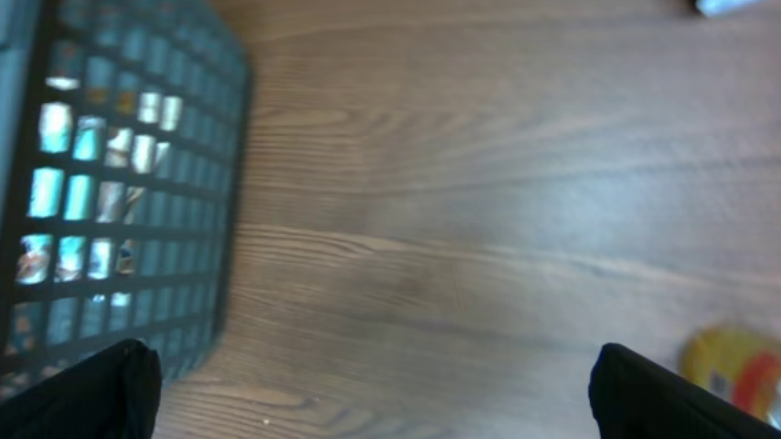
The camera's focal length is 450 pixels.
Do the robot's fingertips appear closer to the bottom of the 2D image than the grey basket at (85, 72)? yes
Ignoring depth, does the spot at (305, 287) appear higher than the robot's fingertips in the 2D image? yes
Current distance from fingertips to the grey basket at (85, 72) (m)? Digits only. 0.243
